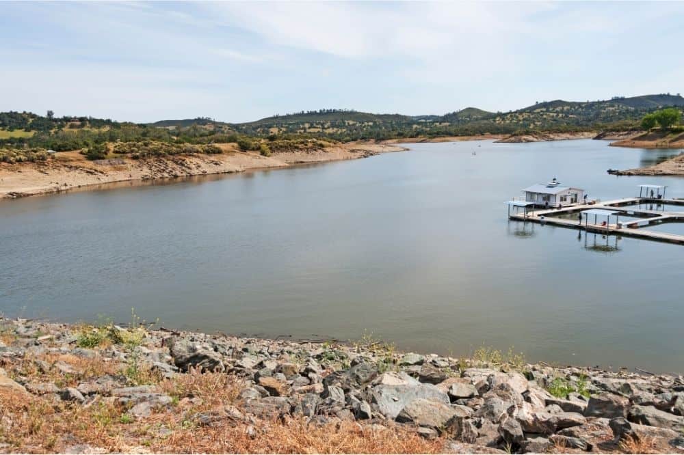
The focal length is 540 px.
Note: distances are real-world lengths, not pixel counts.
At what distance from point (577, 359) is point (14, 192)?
58278mm

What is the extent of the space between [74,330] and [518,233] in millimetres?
26688

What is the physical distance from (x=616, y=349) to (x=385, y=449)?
39.2 ft

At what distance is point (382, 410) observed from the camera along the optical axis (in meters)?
8.30

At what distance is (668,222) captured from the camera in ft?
126

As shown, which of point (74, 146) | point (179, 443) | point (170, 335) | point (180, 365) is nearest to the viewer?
point (179, 443)

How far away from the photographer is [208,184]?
6600 centimetres

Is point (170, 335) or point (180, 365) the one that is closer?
point (180, 365)

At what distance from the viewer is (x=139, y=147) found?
79.9 meters

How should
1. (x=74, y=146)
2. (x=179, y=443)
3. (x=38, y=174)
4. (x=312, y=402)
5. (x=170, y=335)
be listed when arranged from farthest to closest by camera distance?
1. (x=74, y=146)
2. (x=38, y=174)
3. (x=170, y=335)
4. (x=312, y=402)
5. (x=179, y=443)

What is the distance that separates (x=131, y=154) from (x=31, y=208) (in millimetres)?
30596

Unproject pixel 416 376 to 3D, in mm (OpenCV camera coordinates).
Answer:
(1581, 3141, 11391)

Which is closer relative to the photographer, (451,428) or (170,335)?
(451,428)

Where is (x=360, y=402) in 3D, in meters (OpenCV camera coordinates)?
(0.28, 2.72, 8.38)

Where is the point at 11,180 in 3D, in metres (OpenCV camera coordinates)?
(-35.88, -5.16, 58.53)

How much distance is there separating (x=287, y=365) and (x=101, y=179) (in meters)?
63.9

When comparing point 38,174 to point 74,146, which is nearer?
point 38,174

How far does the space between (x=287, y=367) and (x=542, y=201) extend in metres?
38.6

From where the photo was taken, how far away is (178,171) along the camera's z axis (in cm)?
7662

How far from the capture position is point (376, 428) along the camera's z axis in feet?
24.4

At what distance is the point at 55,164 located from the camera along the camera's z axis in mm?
65875

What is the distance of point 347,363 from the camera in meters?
13.0

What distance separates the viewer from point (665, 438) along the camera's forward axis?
6.97 metres
